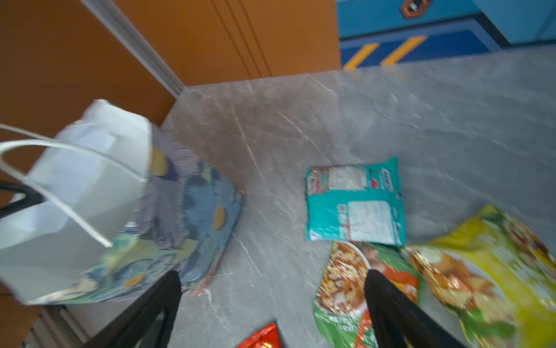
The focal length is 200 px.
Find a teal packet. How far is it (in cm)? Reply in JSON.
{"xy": [354, 196], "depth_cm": 32.1}
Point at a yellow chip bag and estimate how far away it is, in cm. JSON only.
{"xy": [487, 268], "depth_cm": 22.0}
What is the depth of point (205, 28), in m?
0.53
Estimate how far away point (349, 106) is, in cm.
43.7
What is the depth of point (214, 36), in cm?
53.9
